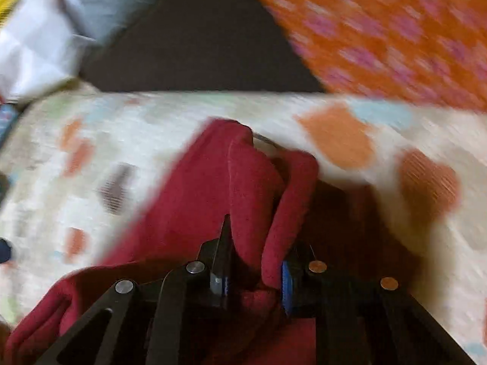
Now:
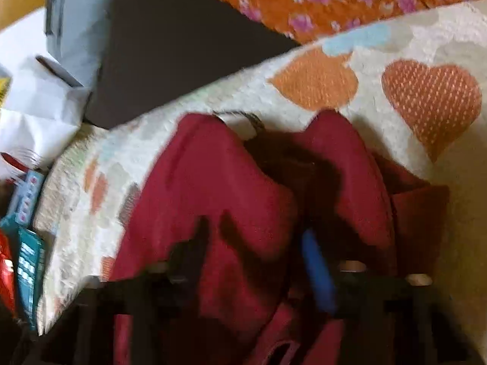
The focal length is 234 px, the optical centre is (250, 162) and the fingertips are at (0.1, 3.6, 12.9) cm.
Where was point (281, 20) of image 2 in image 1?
[323, 66]
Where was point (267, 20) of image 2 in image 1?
[310, 60]
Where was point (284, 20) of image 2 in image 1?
[325, 68]
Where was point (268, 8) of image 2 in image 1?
[317, 51]
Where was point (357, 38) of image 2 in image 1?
[383, 113]
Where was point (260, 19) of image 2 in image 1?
[302, 55]
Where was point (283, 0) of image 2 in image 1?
[334, 51]
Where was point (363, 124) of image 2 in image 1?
[369, 190]
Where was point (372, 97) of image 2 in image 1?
[381, 170]
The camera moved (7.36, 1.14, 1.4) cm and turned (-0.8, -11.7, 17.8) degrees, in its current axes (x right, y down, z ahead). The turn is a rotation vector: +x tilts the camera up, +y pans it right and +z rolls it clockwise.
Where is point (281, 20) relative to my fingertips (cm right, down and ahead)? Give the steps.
Match in image 1: (323, 66)
Lens distortion: noticeable, but triangulation still works here
Corrected for the turn = (323, 66) rotated by (0.8, 11.7, -17.8) degrees = (342, 28)
Disparity in x = 342 - 281 = 61 px
Pixels from centre = 342 - 250 = 92 px
Depth = (focal length * move right - pixels from centre * move ahead) / disparity = (234 * 7.36 - 92 * 1.4) / 61 = (1722.24 - 128.8) / 61 = 1593.44 / 61 = 26.1 cm
Right of the camera ~ 4.1 cm
Down from the camera ~ -18.4 cm
From the fingertips = (right, down, depth) - fingertips = (4.1, -18.4, 26.1) - (0.1, 3.6, 12.9) = (4.0, -22.0, 13.2) cm
Between the fingers? no
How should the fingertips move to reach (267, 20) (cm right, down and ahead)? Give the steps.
Match in image 1: (310, 60)
Lens distortion: noticeable, but triangulation still works here
Corrected for the turn = (310, 60) rotated by (0.8, 11.7, -17.8) degrees = (326, 28)
Disparity in x = 326 - 267 = 59 px
Pixels from centre = 326 - 250 = 76 px
Depth = (focal length * move right - pixels from centre * move ahead) / disparity = (234 * 7.36 - 76 * 1.4) / 59 = (1722.24 - 106.4) / 59 = 1615.84 / 59 = 27.4 cm
Right of the camera ~ 2.3 cm
Down from the camera ~ -19.3 cm
From the fingertips = (right, down, depth) - fingertips = (2.3, -19.3, 27.4) - (0.1, 3.6, 12.9) = (2.2, -22.9, 14.5) cm
Between the fingers? no
